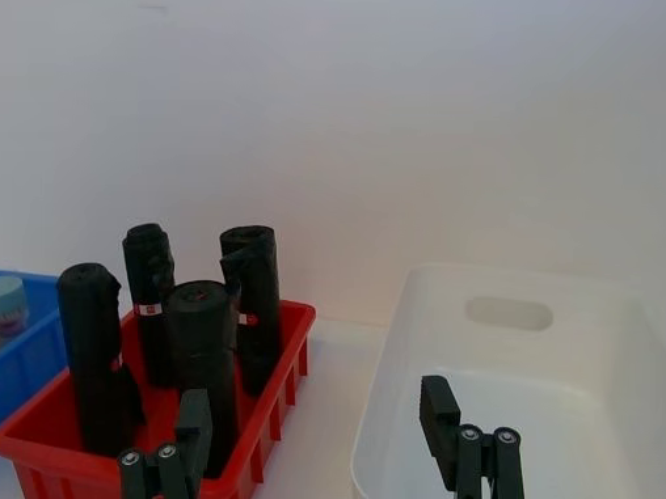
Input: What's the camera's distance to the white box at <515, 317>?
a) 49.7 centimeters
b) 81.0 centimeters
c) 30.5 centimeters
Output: a)
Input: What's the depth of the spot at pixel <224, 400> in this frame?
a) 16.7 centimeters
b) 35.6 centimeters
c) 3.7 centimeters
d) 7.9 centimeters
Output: b)
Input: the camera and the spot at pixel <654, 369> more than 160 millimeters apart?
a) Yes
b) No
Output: a)
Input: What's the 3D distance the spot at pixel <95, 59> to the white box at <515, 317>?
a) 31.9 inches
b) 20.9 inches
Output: b)
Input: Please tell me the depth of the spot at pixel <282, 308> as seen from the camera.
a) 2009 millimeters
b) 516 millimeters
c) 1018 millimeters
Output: b)
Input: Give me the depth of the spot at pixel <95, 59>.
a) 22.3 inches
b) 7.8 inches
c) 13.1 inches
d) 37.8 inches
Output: a)
